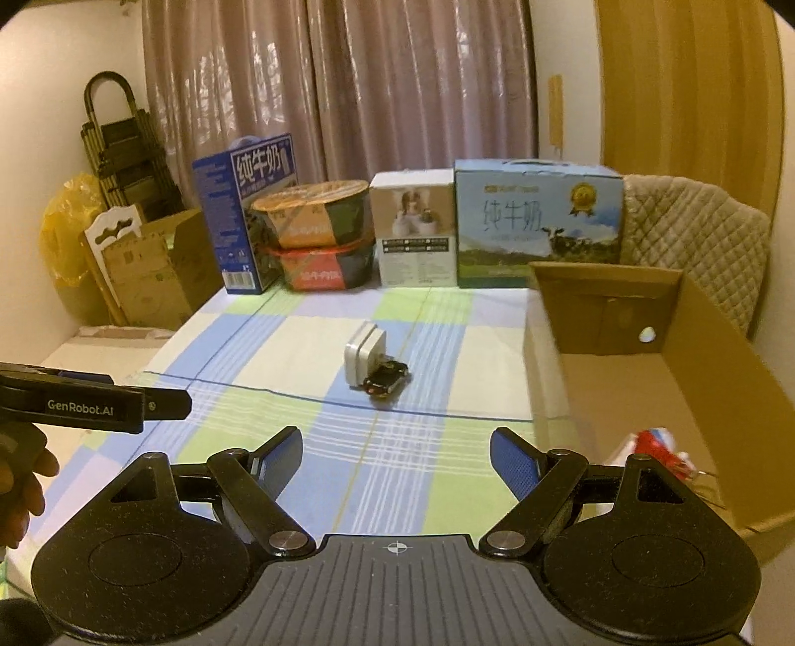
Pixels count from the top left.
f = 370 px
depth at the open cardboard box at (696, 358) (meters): 0.333
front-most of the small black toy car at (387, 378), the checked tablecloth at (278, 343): small black toy car
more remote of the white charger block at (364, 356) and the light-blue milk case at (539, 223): light-blue milk case
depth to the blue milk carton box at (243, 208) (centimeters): 58.6
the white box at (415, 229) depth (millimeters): 577
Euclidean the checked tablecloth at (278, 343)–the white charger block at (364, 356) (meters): 0.193
